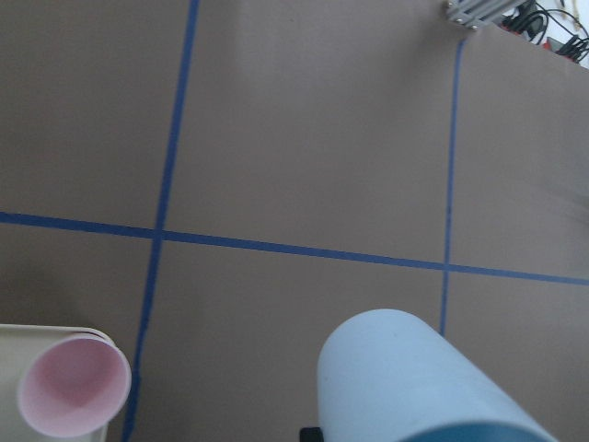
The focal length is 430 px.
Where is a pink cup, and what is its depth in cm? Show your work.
Location: (75, 387)
Opposite edges: (40, 353), (108, 421)
Size in the image = √((108 - 40)² + (421 - 353)²) = 96 px
True size ≈ 8.5 cm
Depth = focal length · true size / size in the image = 430 · 8.5 / 96 = 38.1 cm
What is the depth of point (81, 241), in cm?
40.8
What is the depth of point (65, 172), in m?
0.41
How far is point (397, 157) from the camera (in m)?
0.56
